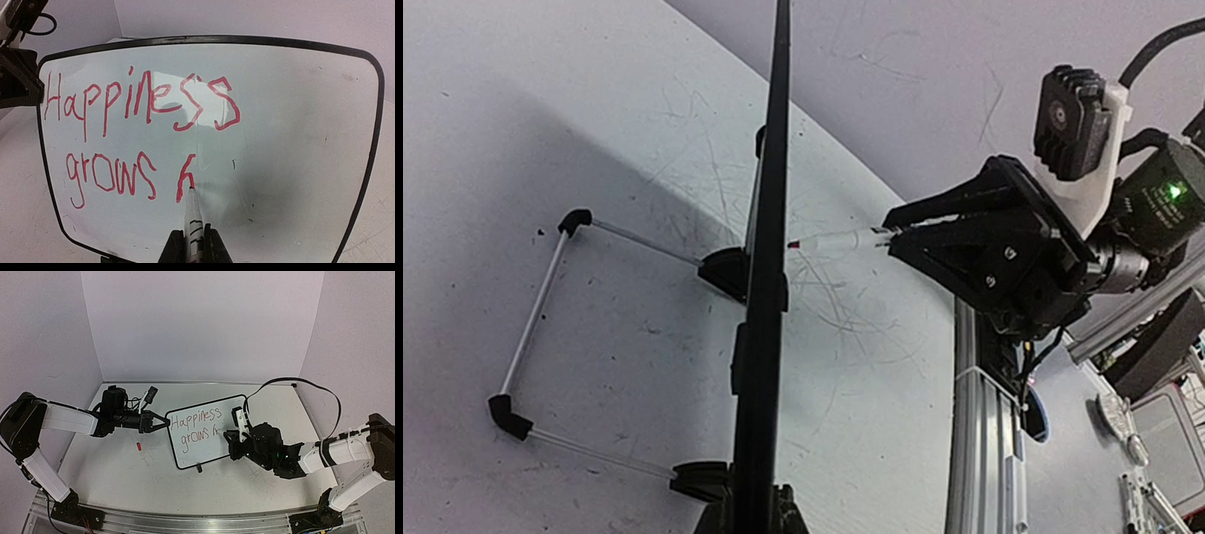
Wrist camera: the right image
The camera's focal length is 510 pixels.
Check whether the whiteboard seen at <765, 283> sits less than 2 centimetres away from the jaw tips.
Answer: No.
